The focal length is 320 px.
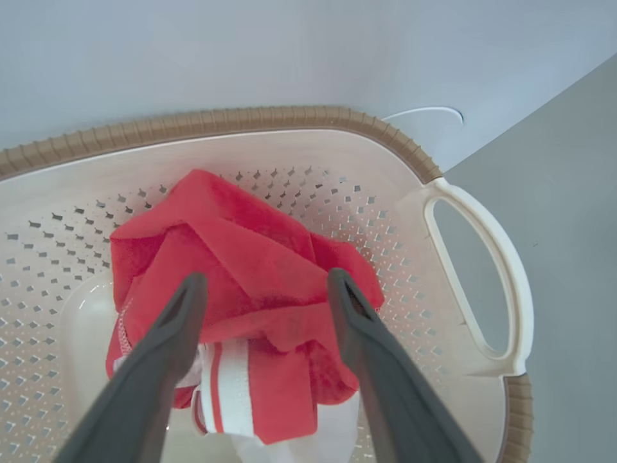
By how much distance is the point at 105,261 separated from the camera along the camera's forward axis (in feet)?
0.643

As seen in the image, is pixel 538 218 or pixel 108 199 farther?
pixel 538 218

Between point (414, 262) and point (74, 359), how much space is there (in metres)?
0.255

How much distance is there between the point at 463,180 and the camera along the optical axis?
0.386 m

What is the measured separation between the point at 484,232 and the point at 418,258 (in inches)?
2.03

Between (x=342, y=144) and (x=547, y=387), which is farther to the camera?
(x=547, y=387)

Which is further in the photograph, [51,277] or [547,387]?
[547,387]

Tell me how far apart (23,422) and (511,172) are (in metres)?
0.517

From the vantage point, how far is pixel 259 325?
13.1 cm

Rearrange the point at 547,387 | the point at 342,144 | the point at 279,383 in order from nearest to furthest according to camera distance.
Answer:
1. the point at 279,383
2. the point at 342,144
3. the point at 547,387

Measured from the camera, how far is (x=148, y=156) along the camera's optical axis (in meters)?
0.142

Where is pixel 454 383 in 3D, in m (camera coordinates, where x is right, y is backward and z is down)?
(0.085, -0.193, 0.089)

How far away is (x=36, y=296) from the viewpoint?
0.579 ft

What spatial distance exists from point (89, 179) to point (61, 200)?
0.021 metres

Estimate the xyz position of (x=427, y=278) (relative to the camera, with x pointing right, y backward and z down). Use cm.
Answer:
(7.1, -19.9, 2.8)

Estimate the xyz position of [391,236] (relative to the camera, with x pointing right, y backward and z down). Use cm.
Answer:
(5.3, -21.1, 0.4)

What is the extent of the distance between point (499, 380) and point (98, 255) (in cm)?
24.2

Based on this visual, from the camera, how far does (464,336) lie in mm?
185

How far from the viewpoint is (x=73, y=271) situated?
188 mm

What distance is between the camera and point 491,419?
0.174 metres

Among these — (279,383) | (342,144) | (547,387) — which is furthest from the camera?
(547,387)

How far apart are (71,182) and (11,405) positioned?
0.476 ft

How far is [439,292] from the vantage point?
0.633ft
